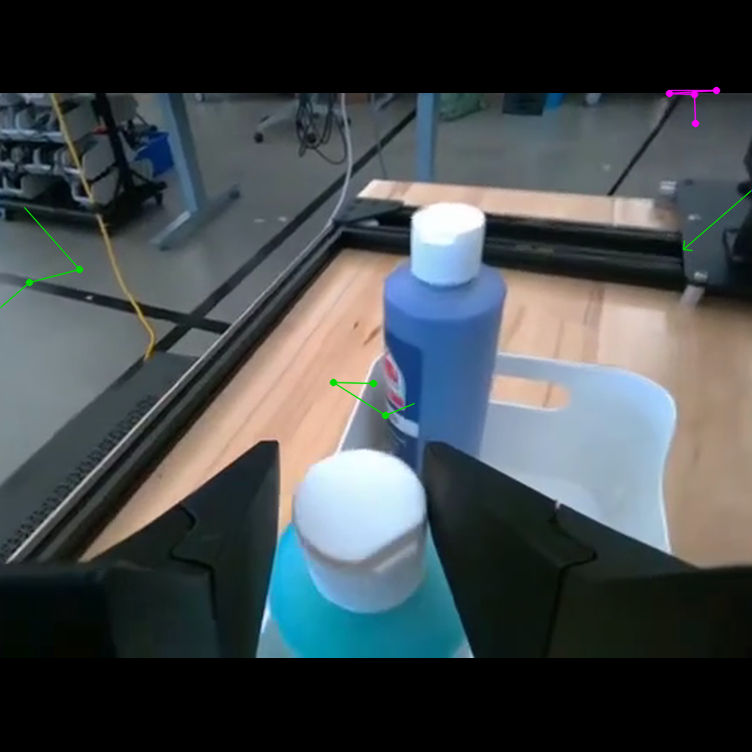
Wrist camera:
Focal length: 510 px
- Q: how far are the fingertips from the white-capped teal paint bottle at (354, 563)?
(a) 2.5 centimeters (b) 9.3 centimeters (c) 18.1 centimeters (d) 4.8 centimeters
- a
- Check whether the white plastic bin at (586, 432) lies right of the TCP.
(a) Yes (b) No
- a
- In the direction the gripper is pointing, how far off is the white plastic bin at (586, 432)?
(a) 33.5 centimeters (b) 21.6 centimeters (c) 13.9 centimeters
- c
